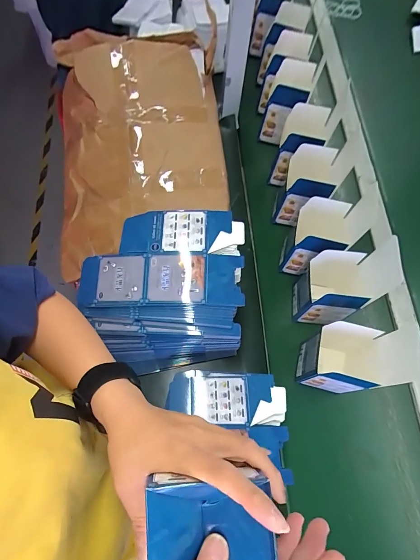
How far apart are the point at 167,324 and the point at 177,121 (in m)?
0.44

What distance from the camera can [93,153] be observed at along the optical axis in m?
0.62

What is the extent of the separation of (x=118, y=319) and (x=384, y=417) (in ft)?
1.61

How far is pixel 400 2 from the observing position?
985 mm

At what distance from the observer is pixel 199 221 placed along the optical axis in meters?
0.49

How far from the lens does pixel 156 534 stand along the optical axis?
0.528 feet

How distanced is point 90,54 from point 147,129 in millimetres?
174

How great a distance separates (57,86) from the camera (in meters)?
1.60

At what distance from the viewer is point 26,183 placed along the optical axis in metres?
1.57

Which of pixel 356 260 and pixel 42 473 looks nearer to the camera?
pixel 42 473

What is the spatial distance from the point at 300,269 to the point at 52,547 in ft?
1.88

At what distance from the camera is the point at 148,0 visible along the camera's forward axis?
0.80m

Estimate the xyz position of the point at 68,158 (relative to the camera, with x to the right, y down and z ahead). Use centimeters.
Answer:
(-30.4, -24.2, 63.8)

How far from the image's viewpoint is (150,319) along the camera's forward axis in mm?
435

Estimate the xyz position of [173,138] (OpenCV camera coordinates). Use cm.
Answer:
(-8.3, -26.8, 64.8)

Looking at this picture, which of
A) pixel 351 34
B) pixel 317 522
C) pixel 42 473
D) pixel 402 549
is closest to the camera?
pixel 42 473

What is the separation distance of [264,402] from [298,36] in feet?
2.45

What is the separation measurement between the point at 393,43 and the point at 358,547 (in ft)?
3.84

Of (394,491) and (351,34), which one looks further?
(351,34)

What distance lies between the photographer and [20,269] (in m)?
0.28

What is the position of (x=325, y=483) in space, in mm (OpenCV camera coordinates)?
(198, 359, 480)

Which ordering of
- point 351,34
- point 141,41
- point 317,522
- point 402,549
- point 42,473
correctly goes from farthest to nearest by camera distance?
point 351,34 → point 141,41 → point 402,549 → point 317,522 → point 42,473

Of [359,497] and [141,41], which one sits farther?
[141,41]
